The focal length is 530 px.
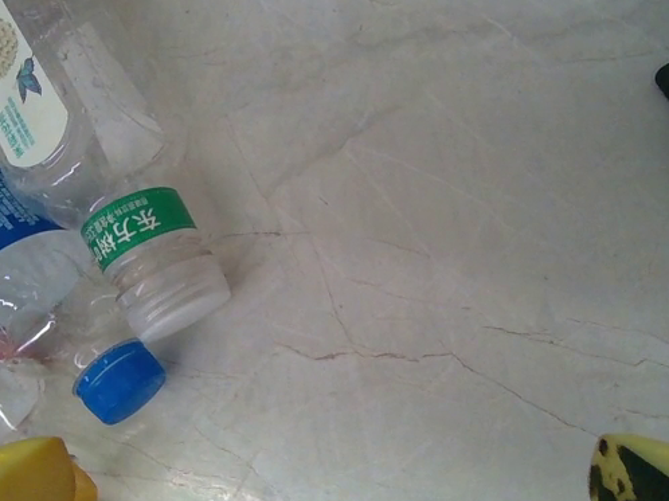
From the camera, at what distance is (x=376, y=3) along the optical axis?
0.695ft

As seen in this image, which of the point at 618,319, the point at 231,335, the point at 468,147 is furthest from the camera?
the point at 231,335

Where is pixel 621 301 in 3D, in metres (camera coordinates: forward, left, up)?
(0.176, -0.095, -0.017)

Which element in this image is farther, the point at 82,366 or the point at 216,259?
the point at 216,259

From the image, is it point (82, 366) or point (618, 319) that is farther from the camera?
point (82, 366)

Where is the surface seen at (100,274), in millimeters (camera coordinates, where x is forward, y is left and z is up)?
(210, 95, -10)

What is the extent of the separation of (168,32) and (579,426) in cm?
23.3

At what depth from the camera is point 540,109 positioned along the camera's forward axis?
189mm

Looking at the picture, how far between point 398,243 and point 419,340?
3.7 cm

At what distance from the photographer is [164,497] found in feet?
0.726

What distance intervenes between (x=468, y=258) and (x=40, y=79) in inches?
6.46

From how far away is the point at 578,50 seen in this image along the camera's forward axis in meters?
0.187

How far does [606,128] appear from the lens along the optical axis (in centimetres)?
18.2

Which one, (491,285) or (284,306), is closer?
(491,285)

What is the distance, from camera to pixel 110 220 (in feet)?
0.619

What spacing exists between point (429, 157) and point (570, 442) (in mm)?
111

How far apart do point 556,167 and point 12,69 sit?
0.641 ft

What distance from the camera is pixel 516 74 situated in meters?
0.193

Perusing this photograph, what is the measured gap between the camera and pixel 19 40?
185 millimetres

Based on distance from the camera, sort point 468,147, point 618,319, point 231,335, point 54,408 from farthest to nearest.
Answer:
point 54,408 > point 231,335 > point 468,147 > point 618,319

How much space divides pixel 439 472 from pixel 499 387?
0.123ft

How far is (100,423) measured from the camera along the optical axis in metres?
0.234

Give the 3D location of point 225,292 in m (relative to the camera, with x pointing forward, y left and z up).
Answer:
(0.203, 0.042, -0.016)
